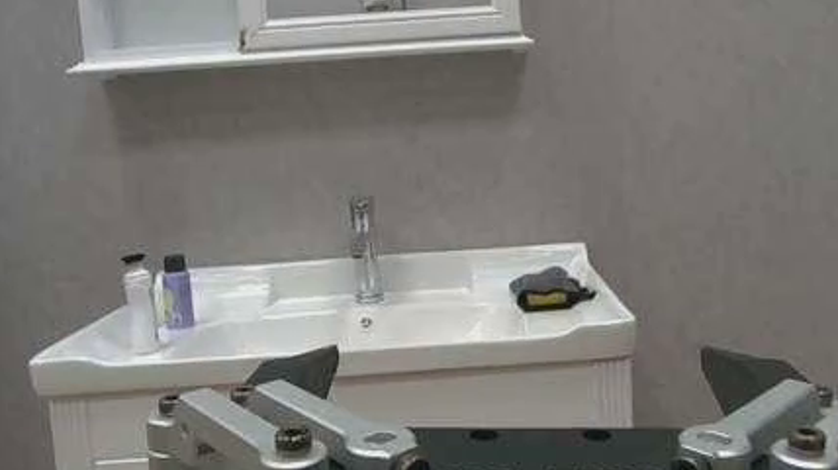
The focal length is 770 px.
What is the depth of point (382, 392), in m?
0.976
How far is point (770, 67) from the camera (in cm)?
136.9
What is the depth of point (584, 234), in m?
1.400
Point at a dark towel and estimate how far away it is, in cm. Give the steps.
Position in the image: (549, 290)
Edges: (515, 301), (580, 281)
Span in pixels = √((580 − 515)² + (301 − 281)²) = 68 px
Actual span ≈ 11.1 cm
Depth = focal length × actual span / span in pixels = 770 × 11.1 / 68 = 125.7 cm
